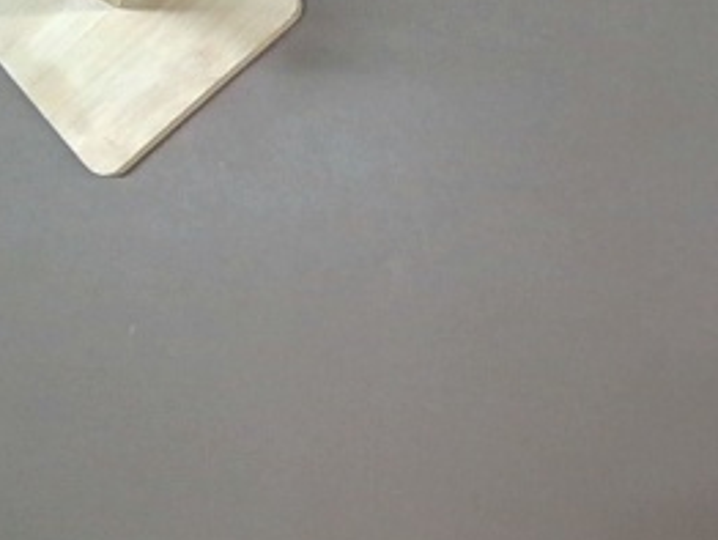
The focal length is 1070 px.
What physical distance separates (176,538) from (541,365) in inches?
9.86

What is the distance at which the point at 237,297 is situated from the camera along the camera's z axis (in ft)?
2.161

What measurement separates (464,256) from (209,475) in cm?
20.7

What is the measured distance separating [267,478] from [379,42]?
26.8 cm

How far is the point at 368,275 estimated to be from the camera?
2.111ft

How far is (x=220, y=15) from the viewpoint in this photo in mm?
649

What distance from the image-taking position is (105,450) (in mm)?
676

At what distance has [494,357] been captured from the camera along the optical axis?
2.067 ft

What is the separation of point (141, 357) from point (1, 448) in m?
0.107

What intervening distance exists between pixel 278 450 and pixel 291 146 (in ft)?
0.598

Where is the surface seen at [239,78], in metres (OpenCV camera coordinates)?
(-0.067, -0.110, 0.655)

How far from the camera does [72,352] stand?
67.8 centimetres

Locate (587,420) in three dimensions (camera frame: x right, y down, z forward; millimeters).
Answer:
(136, 90, 620)

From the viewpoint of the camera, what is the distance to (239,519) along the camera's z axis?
661mm

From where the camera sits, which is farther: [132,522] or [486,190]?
[132,522]

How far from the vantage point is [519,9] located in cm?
62.4

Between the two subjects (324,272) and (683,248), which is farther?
(324,272)

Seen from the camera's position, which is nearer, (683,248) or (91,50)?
(683,248)

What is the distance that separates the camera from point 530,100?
624mm

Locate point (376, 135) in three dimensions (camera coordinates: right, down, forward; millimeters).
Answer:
(12, -77, 641)

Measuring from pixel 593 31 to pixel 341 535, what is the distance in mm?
336
